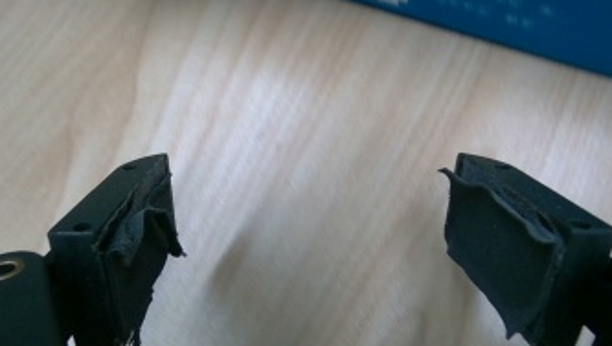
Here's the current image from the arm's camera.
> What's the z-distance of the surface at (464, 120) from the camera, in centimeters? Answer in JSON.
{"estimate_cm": 12}
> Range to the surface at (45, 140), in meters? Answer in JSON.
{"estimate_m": 0.14}
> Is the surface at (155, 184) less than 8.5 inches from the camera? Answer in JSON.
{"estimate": true}
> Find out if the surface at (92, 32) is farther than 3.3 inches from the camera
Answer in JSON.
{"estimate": true}
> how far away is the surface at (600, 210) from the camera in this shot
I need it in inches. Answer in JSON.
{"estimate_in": 4}
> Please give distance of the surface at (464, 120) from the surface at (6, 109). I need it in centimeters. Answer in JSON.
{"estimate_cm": 16}
